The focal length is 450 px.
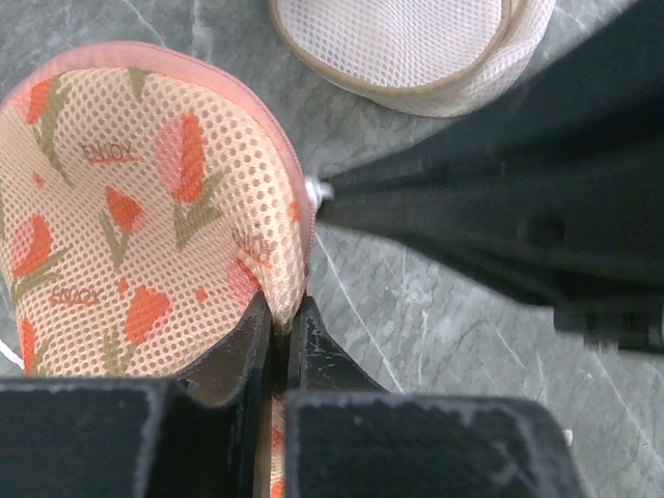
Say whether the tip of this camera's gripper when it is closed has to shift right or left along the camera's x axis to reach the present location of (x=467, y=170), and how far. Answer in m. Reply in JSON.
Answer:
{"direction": "right", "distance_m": 0.046}

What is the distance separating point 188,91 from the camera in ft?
0.413

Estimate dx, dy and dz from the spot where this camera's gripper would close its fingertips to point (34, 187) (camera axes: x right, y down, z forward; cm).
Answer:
(-10.7, -4.4, 2.7)

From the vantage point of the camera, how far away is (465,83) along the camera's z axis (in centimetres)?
29.5

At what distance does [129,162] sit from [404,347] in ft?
0.658

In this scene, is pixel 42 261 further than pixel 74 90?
Yes

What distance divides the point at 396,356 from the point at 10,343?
0.229 meters

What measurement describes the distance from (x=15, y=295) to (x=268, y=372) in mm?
162

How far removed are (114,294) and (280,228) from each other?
0.314ft

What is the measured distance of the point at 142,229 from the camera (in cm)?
16.3

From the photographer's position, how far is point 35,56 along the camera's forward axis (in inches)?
11.17

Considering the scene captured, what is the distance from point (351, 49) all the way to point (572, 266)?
9.34 inches

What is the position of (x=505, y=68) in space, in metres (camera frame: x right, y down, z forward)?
(0.115, -0.119, 0.303)

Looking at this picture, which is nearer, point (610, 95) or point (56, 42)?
point (610, 95)

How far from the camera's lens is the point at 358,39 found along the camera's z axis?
28.2 centimetres

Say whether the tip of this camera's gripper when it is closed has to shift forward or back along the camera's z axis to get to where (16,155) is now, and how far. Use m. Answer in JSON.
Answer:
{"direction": "forward", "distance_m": 0.022}

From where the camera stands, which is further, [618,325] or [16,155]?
[16,155]

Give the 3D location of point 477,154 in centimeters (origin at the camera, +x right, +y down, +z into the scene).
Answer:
(3.3, -2.1, 10.3)

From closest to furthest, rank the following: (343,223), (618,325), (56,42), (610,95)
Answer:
1. (610,95)
2. (618,325)
3. (343,223)
4. (56,42)

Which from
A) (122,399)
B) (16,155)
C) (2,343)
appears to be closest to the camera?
(122,399)

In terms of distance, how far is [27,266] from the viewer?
0.600 feet

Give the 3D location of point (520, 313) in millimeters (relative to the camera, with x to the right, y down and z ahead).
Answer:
(125, 43, 303)

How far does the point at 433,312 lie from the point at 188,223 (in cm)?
19.1

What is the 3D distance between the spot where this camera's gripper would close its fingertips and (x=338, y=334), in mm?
136

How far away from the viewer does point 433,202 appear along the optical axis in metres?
0.110

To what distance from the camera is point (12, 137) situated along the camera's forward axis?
0.166 metres

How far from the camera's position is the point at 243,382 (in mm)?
75
